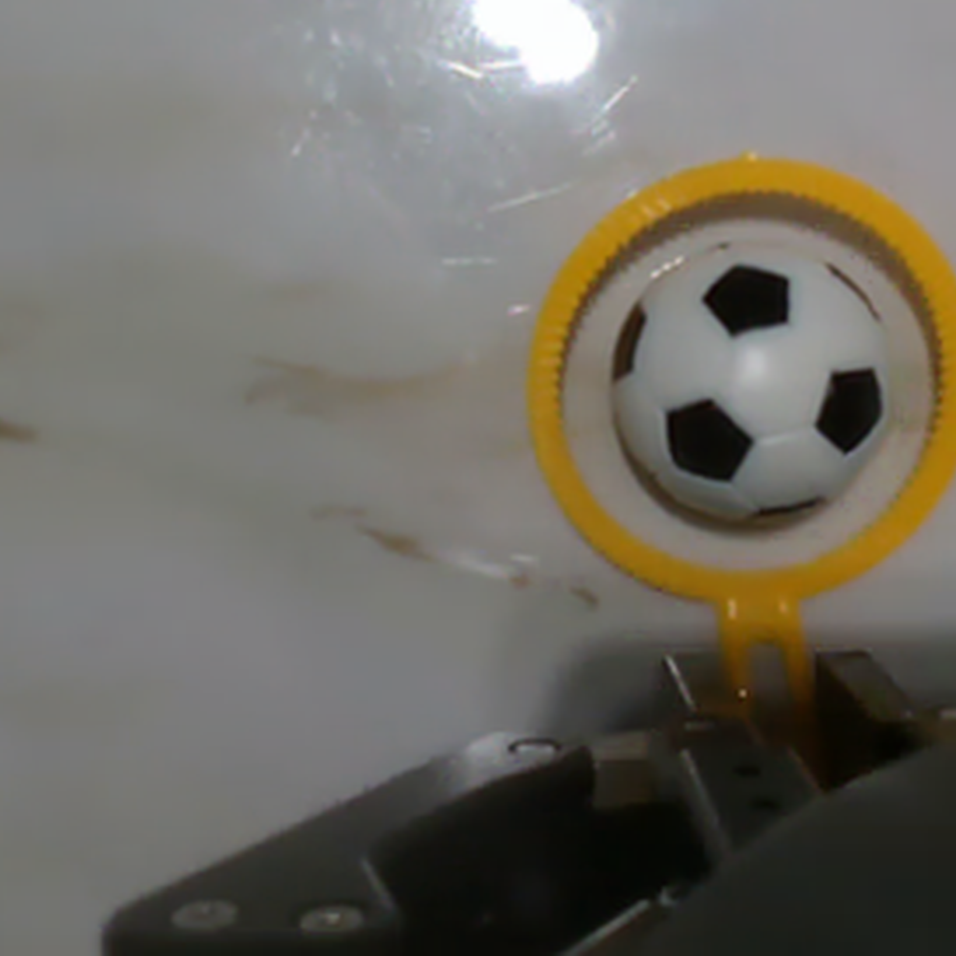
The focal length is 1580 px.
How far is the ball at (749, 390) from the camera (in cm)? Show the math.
Real size ≈ 3.3 cm
Edges: (749, 246), (749, 520)
Size in the image = 520 - 246 = 274 px
Depth = focal length * real size / size in the image = 1580 * 3.3 / 274 = 19.0 cm
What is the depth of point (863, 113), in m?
0.217
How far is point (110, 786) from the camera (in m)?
0.222
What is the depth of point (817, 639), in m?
0.218
